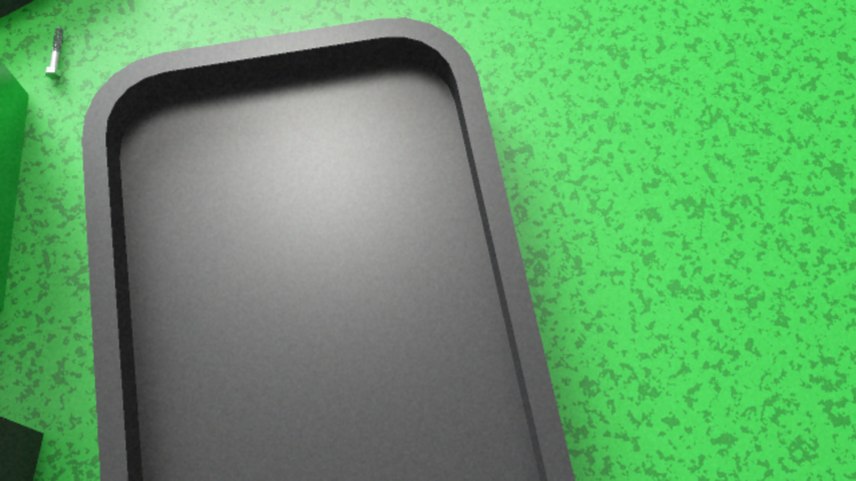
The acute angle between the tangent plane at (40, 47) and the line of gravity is 90°.
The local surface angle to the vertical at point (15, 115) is 0°.
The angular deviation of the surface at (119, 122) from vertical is 0°.
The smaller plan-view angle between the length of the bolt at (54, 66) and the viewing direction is 2°.
